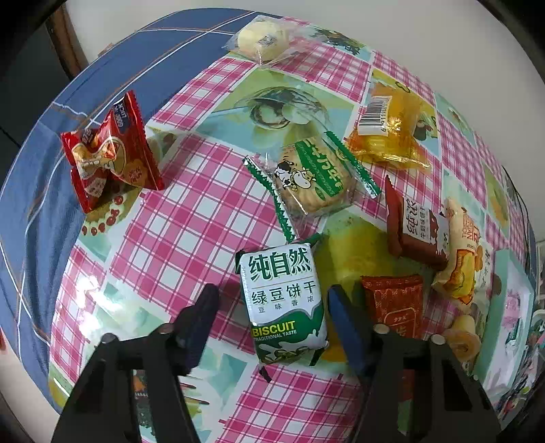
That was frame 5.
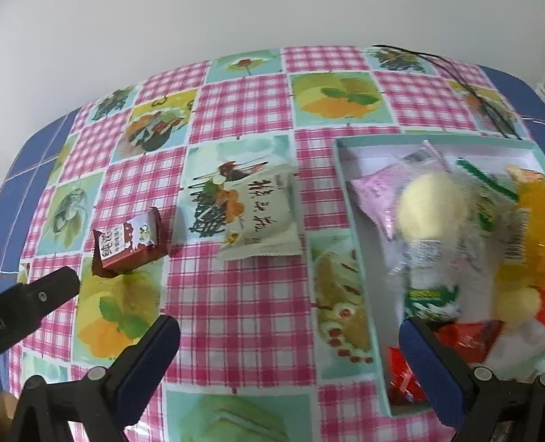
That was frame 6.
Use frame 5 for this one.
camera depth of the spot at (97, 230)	119 millimeters
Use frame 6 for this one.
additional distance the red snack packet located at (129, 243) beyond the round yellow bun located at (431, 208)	66 millimeters
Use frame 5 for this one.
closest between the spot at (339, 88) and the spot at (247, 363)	The spot at (247, 363)
